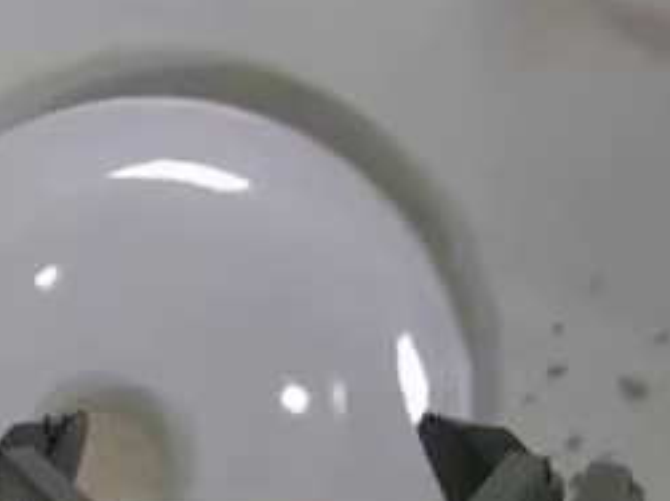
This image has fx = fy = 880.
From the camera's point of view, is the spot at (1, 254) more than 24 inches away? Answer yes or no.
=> No
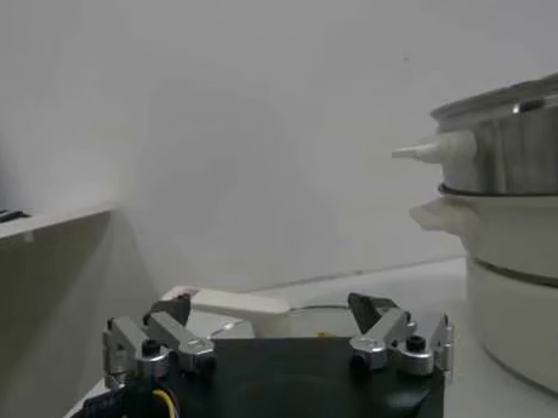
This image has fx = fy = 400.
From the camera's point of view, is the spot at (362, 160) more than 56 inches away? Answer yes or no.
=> No
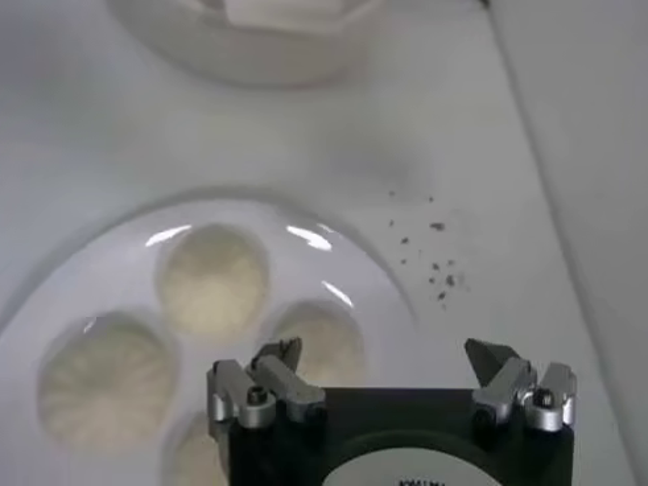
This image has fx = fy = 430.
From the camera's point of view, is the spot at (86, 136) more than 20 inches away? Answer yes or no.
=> No
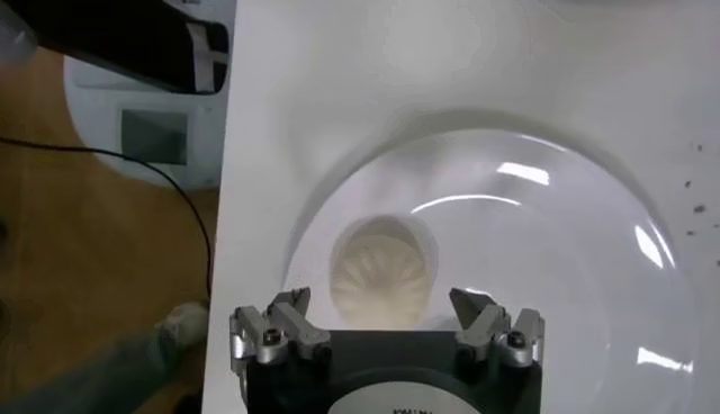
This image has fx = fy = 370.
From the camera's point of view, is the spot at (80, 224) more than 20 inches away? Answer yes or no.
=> Yes
